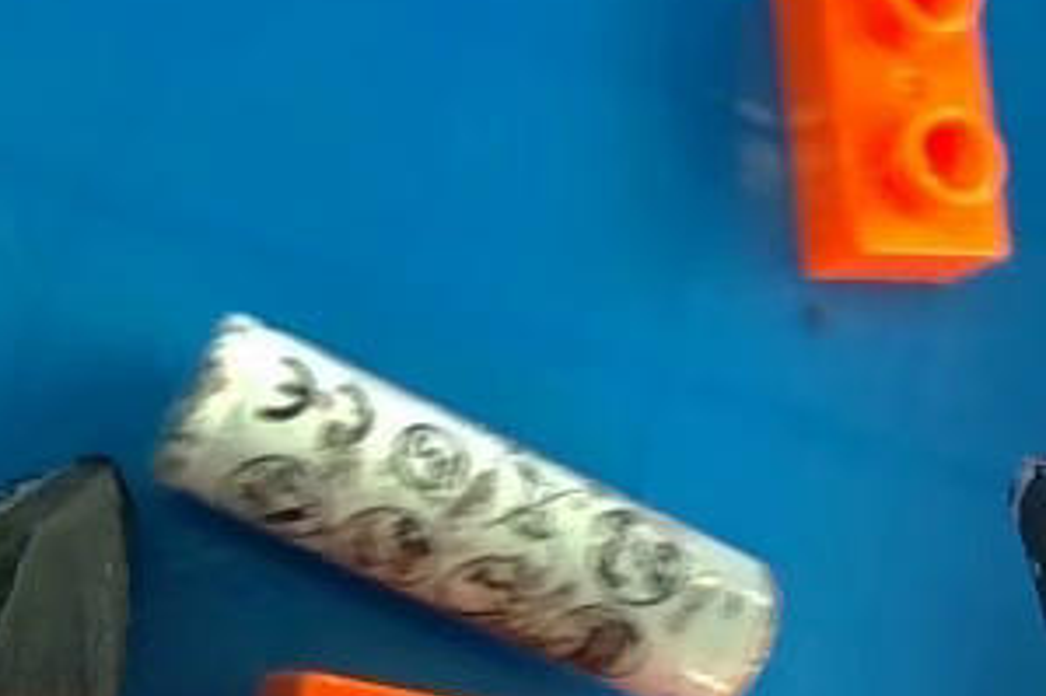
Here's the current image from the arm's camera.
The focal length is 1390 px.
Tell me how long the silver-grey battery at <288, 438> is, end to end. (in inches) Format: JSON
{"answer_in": 2}

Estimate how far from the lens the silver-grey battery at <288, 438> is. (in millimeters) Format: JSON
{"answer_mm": 101}

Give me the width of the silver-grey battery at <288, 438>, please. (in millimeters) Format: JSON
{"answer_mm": 14}

